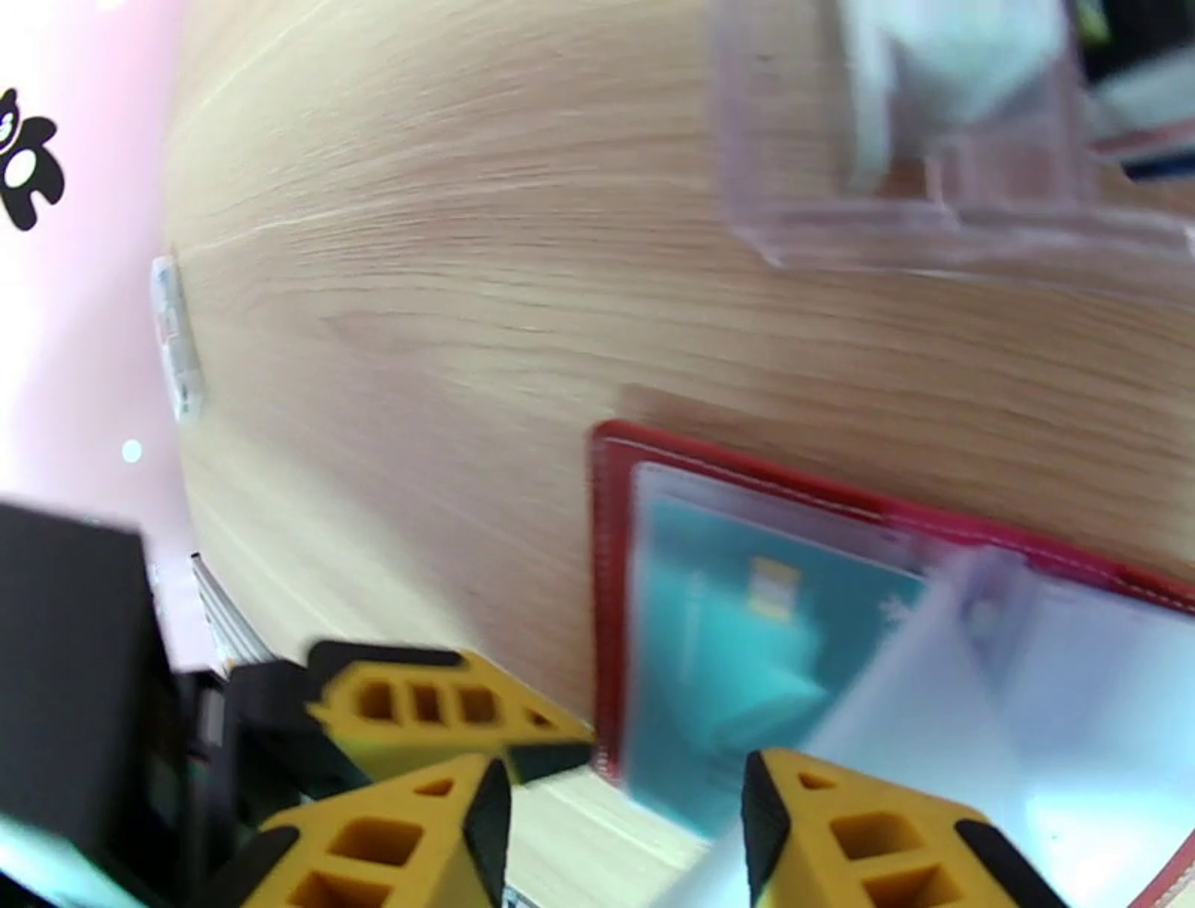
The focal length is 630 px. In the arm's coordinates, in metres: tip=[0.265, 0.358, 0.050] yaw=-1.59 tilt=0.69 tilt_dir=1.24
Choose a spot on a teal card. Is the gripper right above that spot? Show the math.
Teal card: at (756, 622)
Going straight down, the gripper lands at: (744, 677)
Offset right in the image: about 0.002 m
Offset up in the image: about 0.013 m
Image right, in the arm's axes = (cos(yaw), sin(yaw)) = (cos(-1.59), sin(-1.59)) = (-0.019, -1.000)
Image up, in the arm's axes = (-sin(yaw), cos(yaw)) = (1.000, -0.019)
Move = offset right * image right + offset up * image up = 0.002 * (-0.019, -1.000) + 0.013 * (1.000, -0.019) = (0.013, -0.002) m
Target = tip + move = (0.265, 0.358) + (0.013, -0.002) = (0.278, 0.356) m
Length of the move = sqrt(0.013^2 + (-0.002)^2) = 0.013 m
Lined up (within 0.02 m)? 0.013 < 0.02, so yes
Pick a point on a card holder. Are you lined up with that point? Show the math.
Card holder: at (973, 701)
Going straight down, the gripper lands at: (744, 677)
Offset right in the image: about 0.045 m
Offset up in the image: about 0.011 m, after correcting for the viewing angle (in raw pixels, the point is below the landing spot)
Image right, in the arm's axes = (cos(yaw), sin(yaw)) = (cos(-1.59), sin(-1.59)) = (-0.019, -1.000)
Image up, in the arm's axes = (-sin(yaw), cos(yaw)) = (1.000, -0.019)
Move = offset right * image right + offset up * image up = 0.045 * (-0.019, -1.000) + 0.011 * (1.000, -0.019) = (0.010, -0.045) m
Target = tip + move = (0.265, 0.358) + (0.010, -0.045) = (0.275, 0.313) m
Length of the move = sqrt(0.010^2 + (-0.045)^2) = 0.046 m
Lined up (within 0.02 m)? 0.046 >= 0.02, so no
